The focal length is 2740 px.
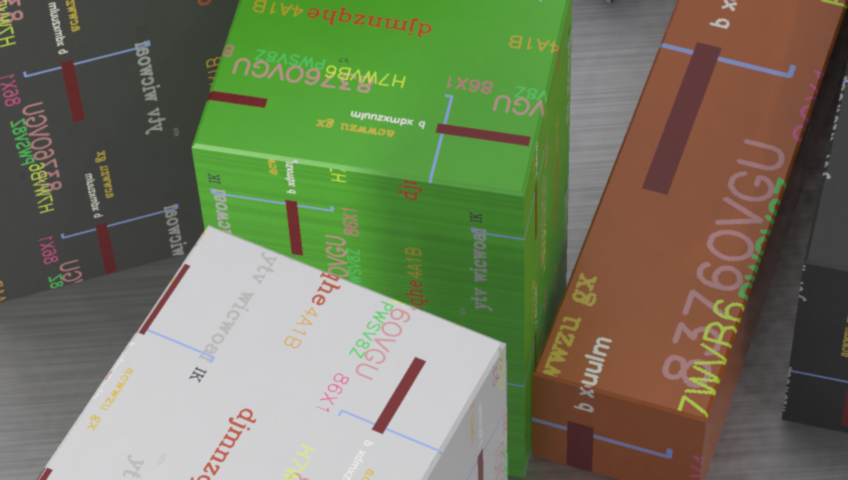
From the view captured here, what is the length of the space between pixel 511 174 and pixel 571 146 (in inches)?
6.38

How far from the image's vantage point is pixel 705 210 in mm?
711

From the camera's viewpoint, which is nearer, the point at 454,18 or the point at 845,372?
the point at 454,18

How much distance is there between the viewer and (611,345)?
2.254ft

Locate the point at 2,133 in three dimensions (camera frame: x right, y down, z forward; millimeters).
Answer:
(-107, -27, 694)

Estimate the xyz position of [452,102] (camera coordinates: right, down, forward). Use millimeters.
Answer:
(7, -32, 628)

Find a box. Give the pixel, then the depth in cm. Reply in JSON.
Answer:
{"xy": [405, 158], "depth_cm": 61.9}

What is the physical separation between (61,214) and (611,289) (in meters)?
0.148

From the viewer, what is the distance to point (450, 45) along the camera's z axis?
0.638m

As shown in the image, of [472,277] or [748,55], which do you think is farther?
[748,55]

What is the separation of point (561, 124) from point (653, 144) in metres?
0.061

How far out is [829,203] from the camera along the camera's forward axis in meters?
0.671

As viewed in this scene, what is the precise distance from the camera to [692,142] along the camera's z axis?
2.376ft

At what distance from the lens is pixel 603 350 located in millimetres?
686

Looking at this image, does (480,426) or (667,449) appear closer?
(480,426)

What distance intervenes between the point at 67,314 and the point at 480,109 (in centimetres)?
17.0

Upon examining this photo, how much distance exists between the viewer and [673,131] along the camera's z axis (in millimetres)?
727

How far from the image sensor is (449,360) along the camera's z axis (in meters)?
0.534
